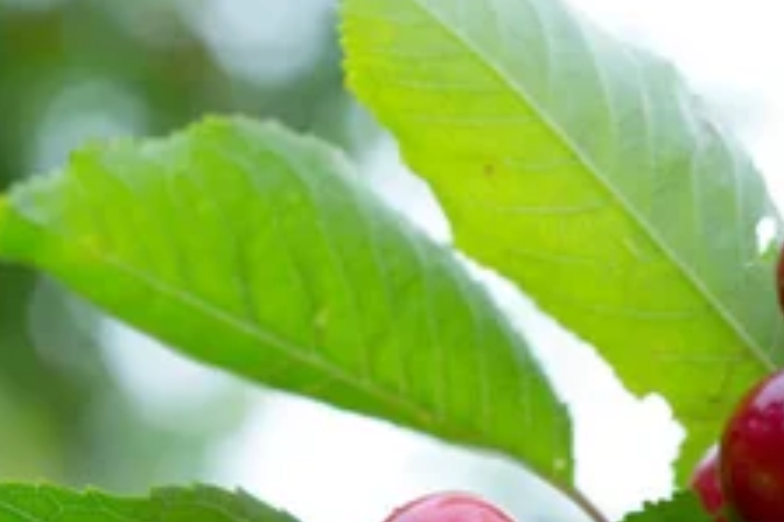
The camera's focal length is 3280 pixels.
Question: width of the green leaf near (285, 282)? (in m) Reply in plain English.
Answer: To fit around the green leaf near (285, 282), the fingers should spread 0.029 m.

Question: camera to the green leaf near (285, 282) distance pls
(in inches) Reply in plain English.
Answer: The estimated depth of the green leaf near (285, 282) from the camera is 15.5 in.

